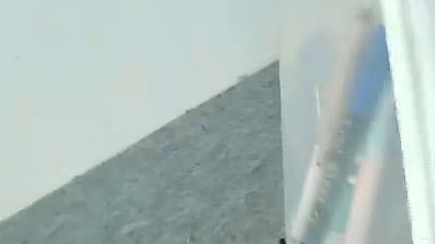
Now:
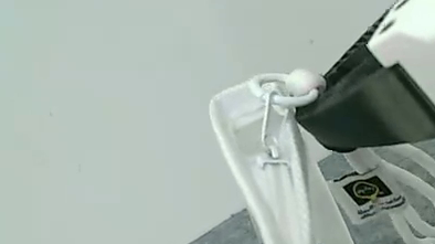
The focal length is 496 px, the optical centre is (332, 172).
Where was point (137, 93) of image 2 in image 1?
out of view
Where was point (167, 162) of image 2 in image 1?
[114, 60]
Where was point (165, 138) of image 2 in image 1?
[111, 32]
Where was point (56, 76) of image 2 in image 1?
out of view
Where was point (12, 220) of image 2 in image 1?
out of view
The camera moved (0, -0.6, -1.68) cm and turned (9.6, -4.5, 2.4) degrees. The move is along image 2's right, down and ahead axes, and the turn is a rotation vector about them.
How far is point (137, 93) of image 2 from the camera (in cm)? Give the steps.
Same point in image 1: out of view, so can't triangulate
Depth by eye ≈ 47.5 cm
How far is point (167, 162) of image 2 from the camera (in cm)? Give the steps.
Same point in image 1: (114, 60)
Lens distortion: small
Corrected for the turn = (114, 60) rotated by (-9.6, 4.5, -2.4) degrees = (161, 155)
Shift in y = 155 - 162 = -7 px, too small to triangulate
Depth by eye ≈ 50.7 cm
